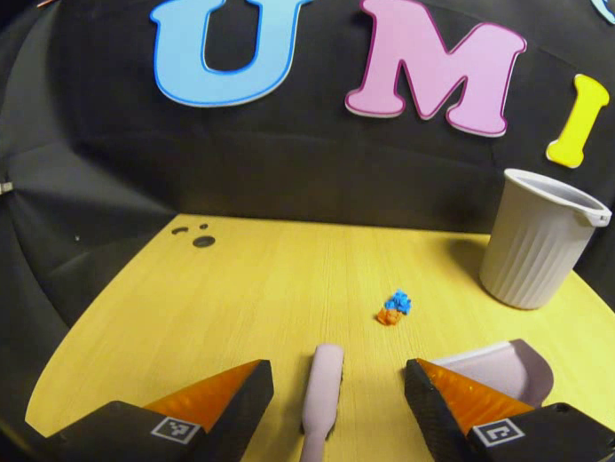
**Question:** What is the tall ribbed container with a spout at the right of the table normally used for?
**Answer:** Holding and pouring liquids

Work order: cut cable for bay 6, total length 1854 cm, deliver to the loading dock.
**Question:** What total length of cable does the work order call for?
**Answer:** The work order calls for 1854 cm of cable.

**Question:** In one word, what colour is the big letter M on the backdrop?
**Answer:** Pink

**Question:** How far into the scene is the table located at (x=266, y=294), counting from the camera?
**Answer:** 45.9 centimeters

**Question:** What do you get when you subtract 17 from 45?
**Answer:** Subtracting 17 from 45 gives 28.

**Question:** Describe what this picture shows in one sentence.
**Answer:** A gripper with orange-lined fingers reaches over a wooden table holding a ribbed container, a scoop-like object and a small blue and orange item, with large letters on a black backdrop behind.

